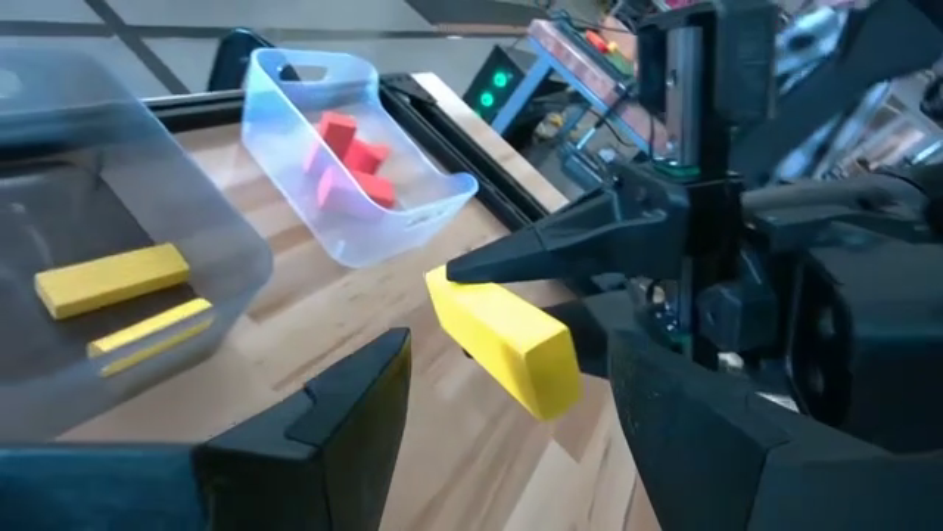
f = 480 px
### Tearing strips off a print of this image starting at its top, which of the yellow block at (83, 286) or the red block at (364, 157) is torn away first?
the red block

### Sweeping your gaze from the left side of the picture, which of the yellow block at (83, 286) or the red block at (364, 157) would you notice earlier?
the yellow block

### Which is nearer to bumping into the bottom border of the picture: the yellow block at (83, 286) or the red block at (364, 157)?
the yellow block

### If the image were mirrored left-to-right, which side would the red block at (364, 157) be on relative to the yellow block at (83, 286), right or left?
left

